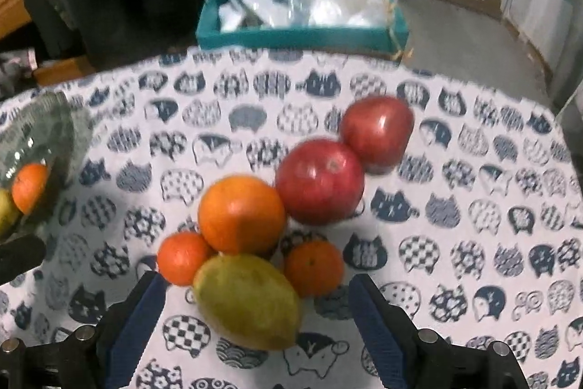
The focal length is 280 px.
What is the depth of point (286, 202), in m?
0.21
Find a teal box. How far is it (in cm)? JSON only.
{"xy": [350, 39], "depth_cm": 36.9}
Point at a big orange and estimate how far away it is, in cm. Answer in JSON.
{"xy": [242, 216], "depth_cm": 19.1}
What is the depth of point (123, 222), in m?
0.25
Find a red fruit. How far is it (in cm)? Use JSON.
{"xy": [319, 181], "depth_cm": 19.5}
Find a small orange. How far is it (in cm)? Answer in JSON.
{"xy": [314, 266], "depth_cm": 18.8}
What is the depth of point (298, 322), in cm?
17.1
